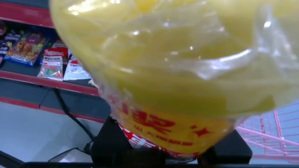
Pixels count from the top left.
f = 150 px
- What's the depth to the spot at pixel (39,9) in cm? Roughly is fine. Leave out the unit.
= 36
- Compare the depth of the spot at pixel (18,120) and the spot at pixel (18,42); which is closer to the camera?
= spot at pixel (18,42)
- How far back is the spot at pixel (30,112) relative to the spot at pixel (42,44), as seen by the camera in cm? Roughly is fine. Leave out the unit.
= 36
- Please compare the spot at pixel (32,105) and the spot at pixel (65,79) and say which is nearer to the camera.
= spot at pixel (65,79)
